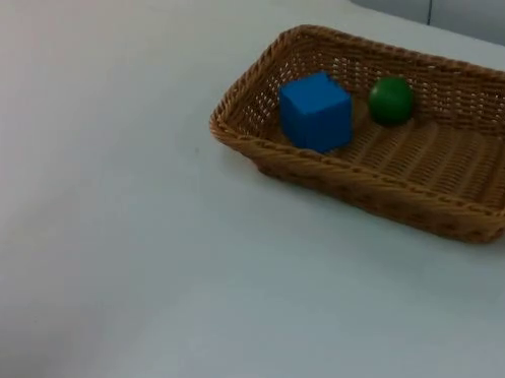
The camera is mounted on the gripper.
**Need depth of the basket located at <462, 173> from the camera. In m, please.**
0.563 metres

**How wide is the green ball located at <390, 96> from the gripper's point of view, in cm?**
4.2 centimetres

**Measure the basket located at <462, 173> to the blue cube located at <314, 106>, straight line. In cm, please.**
14.7 centimetres

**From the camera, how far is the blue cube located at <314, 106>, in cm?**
54.2 centimetres

